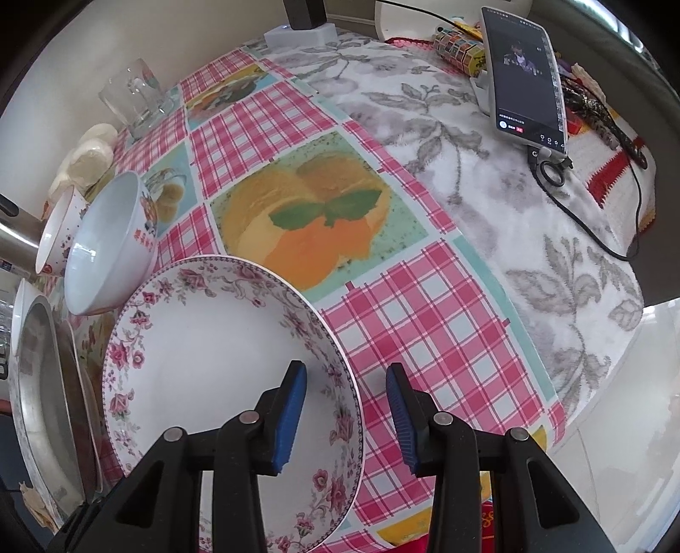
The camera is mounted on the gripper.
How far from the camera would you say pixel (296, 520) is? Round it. 0.10 m
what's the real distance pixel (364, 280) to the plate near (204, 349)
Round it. 0.10 m
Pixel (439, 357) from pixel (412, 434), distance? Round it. 0.06 m
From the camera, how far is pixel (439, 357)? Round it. 0.13 m
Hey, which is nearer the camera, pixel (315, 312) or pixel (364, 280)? pixel (315, 312)
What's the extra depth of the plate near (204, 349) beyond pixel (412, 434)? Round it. 0.06 m
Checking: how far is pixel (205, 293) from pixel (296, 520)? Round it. 0.14 m
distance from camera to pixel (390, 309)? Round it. 0.14 m
